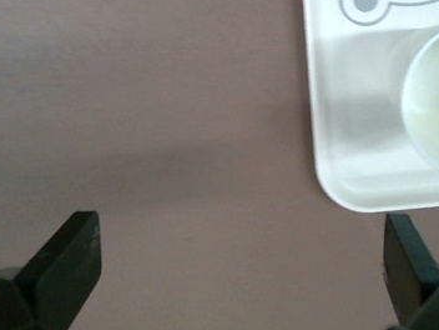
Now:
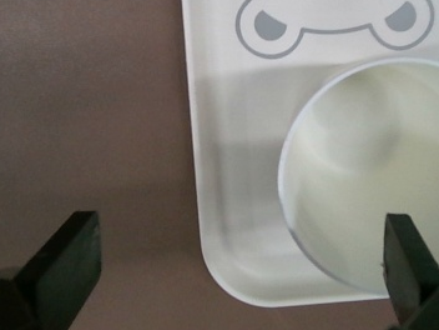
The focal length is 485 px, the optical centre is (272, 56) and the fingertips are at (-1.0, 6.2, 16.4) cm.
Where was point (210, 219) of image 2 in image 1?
[321, 148]
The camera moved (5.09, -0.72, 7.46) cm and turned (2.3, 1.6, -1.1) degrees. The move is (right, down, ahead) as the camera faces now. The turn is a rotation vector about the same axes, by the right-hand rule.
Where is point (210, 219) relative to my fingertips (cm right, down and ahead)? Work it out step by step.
Same point in image 1: (321, 148)
Lens distortion: small
Without the rotation = (321, 148) rotated by (-2.3, -1.6, 1.1) degrees = (306, 169)
Parallax in x = 306 - 210 = 96 px
Pixels from centre = 306 - 272 = 34 px
Depth = (focal length × move right - pixels from centre × move ahead) / parallax = (485 × 5.09 - 34 × 7.46) / 96 = (2468.65 - 253.64) / 96 = 2215.01 / 96 = 23.1 cm
Right of the camera = (x - centre x) × depth / focal length = (210 - 272) × 23.1 / 485 = -3.0 cm
Down from the camera = (y - centre y) × depth / focal length = (219 - 56) × 23.1 / 485 = 7.8 cm
From the fingertips = (right, down, depth) - fingertips = (-3.0, 7.8, 23.1) - (-1.0, 6.2, 16.4) = (-2.0, 1.6, 6.7) cm
Is that point where the fingertips would close? no
